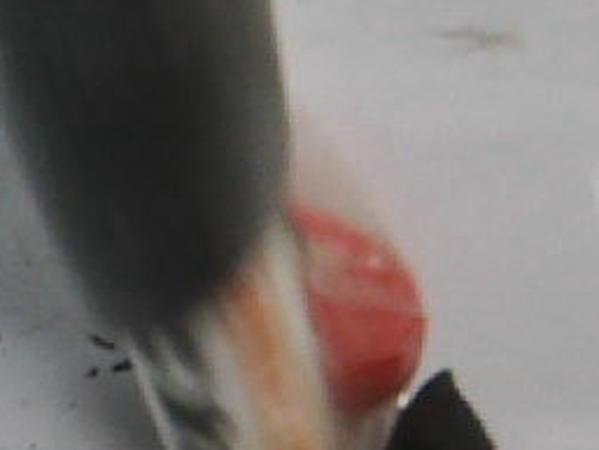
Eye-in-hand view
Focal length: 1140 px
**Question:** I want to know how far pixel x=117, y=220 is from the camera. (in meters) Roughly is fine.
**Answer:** It's about 0.09m away.

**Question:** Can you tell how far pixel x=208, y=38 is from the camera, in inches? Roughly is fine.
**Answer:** About 3in.

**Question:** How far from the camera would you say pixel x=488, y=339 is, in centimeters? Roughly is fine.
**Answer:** Estimated at 13cm.

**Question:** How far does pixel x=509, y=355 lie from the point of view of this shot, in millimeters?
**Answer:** 130mm or so.

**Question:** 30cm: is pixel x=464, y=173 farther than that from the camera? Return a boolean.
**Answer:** False

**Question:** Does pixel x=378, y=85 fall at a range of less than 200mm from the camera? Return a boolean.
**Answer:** True

